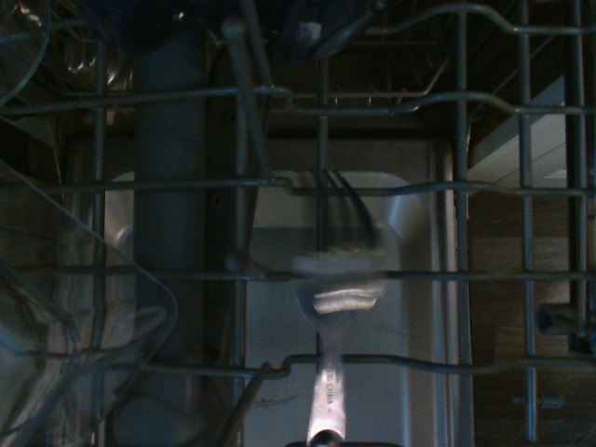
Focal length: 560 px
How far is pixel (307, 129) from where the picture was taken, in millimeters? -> It's 474 mm away.
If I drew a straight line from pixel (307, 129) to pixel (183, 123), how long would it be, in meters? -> Roughly 0.294 m in a straight line.
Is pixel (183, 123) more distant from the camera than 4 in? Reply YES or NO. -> YES
